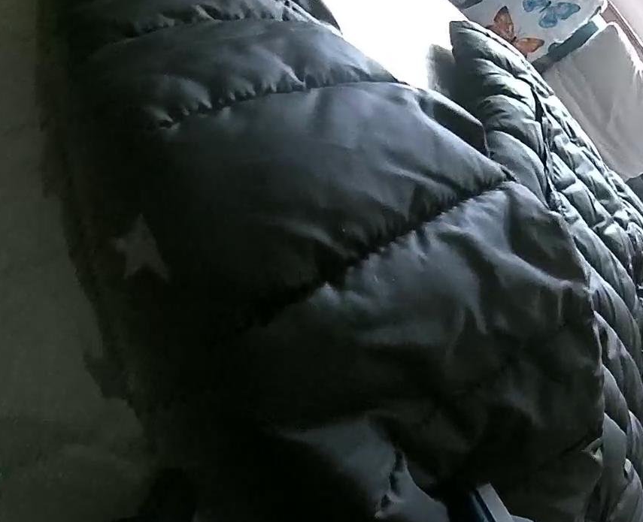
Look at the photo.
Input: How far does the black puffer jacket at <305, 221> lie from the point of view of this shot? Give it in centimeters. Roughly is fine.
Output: 10 cm
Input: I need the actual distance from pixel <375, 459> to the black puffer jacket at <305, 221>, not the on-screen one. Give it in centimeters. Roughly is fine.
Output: 5 cm
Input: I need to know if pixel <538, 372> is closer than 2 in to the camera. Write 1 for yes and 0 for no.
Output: 0
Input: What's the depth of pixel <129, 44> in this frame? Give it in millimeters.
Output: 116 mm
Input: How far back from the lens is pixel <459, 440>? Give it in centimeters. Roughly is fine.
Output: 10 cm
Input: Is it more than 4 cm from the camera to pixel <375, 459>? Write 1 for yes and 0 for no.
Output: 1
